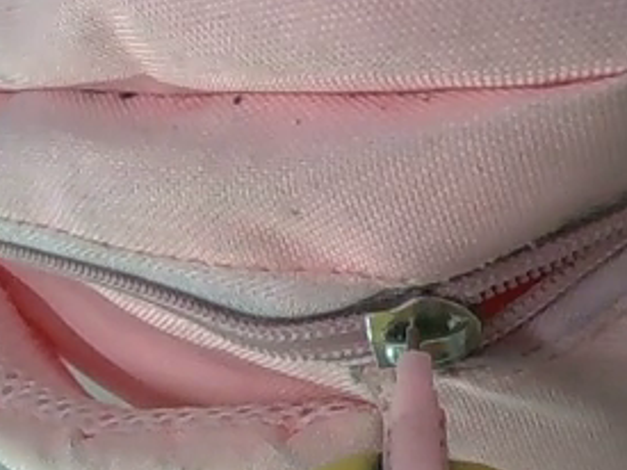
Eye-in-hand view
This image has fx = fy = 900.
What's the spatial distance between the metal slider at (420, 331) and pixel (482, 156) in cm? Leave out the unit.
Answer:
2.5
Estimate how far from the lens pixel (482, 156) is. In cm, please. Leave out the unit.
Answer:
11.3
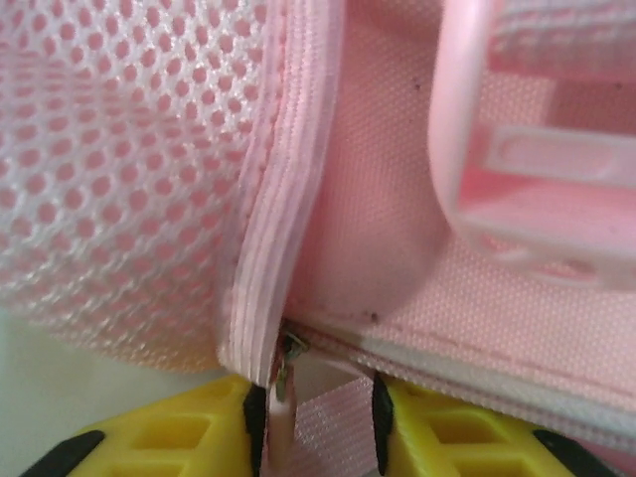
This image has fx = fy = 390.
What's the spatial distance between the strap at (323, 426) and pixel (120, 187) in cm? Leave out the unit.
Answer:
9.5
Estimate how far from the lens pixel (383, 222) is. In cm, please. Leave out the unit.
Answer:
6.4
